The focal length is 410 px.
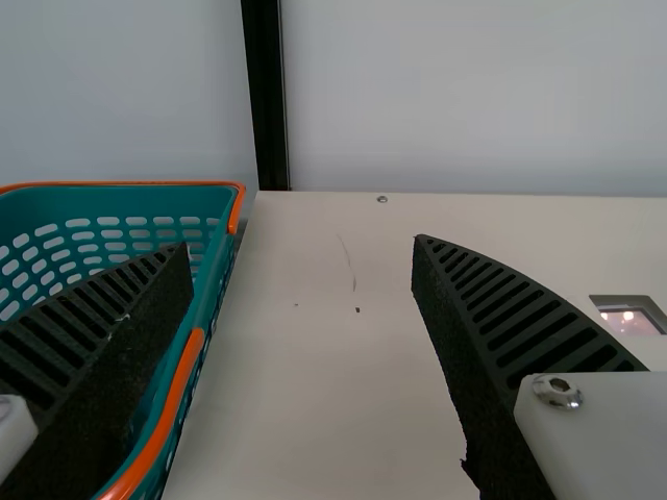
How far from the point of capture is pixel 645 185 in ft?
1.982

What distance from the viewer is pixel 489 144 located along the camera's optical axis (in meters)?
0.569

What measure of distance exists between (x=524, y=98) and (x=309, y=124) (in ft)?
0.942

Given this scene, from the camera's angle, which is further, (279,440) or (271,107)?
(271,107)

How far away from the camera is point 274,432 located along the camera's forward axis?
30.3 cm

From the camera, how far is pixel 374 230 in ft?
1.634

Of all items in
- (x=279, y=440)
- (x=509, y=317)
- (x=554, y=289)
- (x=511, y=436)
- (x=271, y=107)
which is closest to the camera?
(x=511, y=436)

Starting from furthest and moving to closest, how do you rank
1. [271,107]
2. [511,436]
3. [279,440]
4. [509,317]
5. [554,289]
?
[271,107]
[554,289]
[279,440]
[509,317]
[511,436]

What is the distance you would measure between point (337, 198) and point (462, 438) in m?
0.338

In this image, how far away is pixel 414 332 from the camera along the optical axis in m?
0.378

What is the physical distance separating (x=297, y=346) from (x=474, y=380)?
0.961 ft

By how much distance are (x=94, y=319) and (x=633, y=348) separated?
435mm

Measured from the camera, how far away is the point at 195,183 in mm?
491

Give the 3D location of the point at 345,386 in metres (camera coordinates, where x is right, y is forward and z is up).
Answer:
(0.010, 0.334, -0.118)

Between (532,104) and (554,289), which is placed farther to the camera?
(532,104)

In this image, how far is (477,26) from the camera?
1.578 ft

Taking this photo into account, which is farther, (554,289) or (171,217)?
(171,217)

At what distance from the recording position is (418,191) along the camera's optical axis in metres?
0.609

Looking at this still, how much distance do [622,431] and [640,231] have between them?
0.564 meters

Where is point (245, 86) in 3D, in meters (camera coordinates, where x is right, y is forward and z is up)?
(-0.114, 0.521, 0.201)

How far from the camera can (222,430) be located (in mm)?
304

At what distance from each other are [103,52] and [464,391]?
581 mm

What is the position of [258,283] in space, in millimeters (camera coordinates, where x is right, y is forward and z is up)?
(-78, 425, -42)
